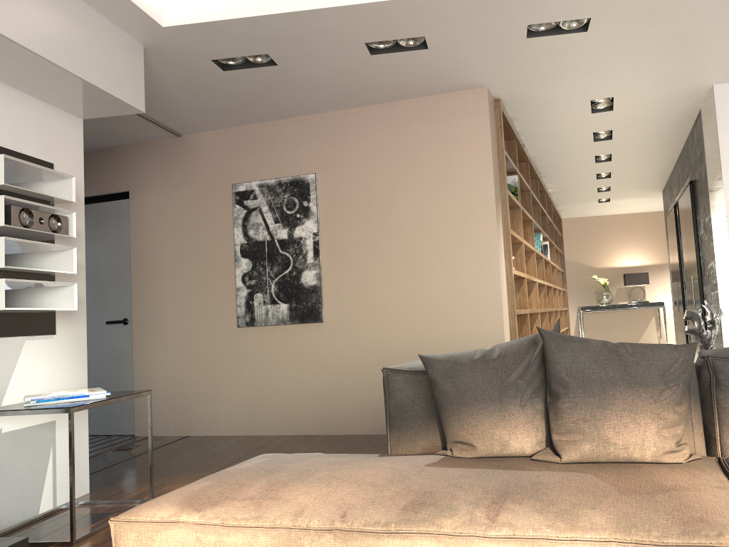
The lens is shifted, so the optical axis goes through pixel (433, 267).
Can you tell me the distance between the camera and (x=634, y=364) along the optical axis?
1.80 metres

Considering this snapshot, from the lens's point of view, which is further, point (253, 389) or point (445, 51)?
point (253, 389)

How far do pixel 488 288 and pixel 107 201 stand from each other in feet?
11.5

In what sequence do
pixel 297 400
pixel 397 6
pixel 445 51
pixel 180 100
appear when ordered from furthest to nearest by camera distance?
1. pixel 297 400
2. pixel 180 100
3. pixel 445 51
4. pixel 397 6

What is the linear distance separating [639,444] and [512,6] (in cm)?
255

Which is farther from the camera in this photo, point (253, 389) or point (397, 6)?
point (253, 389)

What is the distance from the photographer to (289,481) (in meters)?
1.74

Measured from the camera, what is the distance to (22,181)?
3.18 meters

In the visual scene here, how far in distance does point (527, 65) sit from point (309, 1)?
5.22ft

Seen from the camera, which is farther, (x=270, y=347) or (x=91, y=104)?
(x=270, y=347)

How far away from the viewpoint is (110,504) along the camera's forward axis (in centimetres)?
317

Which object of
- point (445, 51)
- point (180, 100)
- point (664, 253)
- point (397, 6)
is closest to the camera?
point (397, 6)

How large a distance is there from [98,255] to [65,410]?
10.8 ft

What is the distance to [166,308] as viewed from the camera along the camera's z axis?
5.24 metres

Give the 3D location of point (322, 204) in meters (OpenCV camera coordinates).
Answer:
(-0.87, -0.49, 4.90)

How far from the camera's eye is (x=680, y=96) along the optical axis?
16.6 ft

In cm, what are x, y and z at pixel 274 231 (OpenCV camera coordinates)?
(-126, -28, 497)

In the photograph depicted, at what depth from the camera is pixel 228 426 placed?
5.01 m

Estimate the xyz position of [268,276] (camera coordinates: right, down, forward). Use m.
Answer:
(-1.31, 0.07, 4.96)

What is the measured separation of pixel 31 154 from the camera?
3.19m

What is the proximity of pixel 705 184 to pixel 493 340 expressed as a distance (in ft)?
8.37

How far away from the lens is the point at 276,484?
67.9 inches

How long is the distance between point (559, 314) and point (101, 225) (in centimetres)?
609
